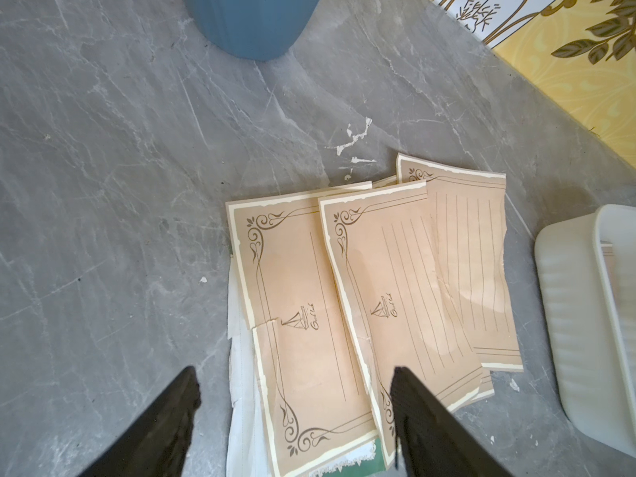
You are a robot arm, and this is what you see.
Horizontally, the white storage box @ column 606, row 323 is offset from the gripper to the right.
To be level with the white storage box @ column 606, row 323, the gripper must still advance 0.12 m.
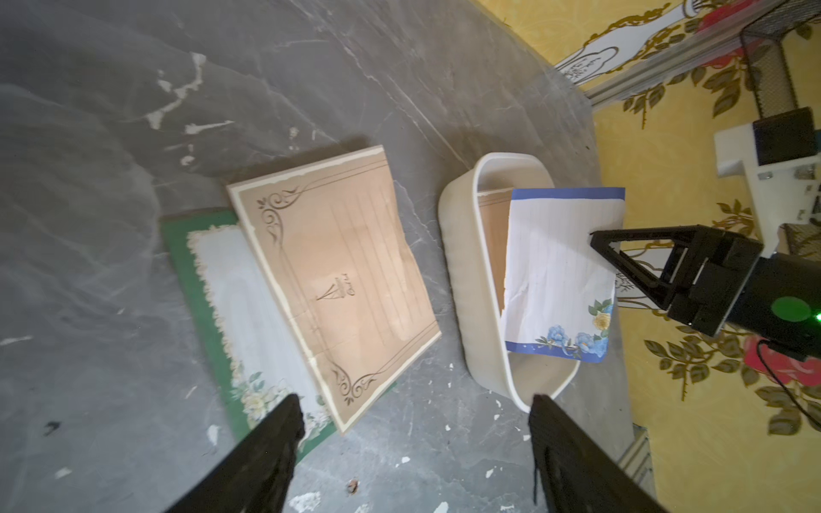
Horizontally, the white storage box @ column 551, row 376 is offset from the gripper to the right.
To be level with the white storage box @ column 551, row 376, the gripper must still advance 0.17 m.
